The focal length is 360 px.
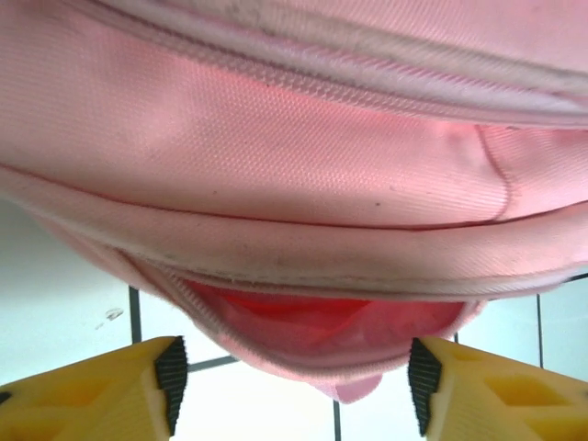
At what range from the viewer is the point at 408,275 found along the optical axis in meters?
0.09

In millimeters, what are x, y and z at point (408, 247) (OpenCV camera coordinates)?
(27, 6, 86)

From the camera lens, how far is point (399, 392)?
0.732 ft

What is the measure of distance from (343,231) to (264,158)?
2.5 cm

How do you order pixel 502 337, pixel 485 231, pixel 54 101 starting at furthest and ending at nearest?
pixel 502 337, pixel 485 231, pixel 54 101

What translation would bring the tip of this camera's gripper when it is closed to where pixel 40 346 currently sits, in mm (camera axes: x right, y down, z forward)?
(-99, 14, 46)

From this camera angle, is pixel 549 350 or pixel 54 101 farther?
pixel 549 350

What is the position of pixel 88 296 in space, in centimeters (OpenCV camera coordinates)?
(-8.4, 3.0, 14.8)

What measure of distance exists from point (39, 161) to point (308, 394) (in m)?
0.17

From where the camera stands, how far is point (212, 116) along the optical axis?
7.2 centimetres

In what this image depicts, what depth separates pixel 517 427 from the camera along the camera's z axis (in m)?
0.06

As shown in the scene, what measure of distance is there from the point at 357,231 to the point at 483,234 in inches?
1.29

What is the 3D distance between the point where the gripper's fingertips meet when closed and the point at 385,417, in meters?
0.16

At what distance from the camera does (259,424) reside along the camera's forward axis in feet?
0.59

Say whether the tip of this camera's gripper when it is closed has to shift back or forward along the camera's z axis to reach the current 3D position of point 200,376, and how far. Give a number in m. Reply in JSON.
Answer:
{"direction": "forward", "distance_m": 0.075}

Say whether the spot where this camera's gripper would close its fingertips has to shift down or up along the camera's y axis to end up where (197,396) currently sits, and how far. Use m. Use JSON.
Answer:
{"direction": "down", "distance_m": 0.046}

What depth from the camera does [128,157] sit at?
0.07 meters

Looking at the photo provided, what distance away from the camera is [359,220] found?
0.08 meters

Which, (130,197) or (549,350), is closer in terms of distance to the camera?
(130,197)

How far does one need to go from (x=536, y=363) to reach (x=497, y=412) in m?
0.30

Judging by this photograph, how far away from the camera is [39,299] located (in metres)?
0.14

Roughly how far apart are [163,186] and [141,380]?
0.125ft

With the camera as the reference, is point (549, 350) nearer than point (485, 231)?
No

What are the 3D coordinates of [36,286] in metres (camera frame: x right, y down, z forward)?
(-0.100, 0.025, 0.140)

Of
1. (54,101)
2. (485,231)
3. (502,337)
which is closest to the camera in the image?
(54,101)

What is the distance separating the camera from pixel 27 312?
138mm

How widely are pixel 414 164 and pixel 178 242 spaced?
5.5cm
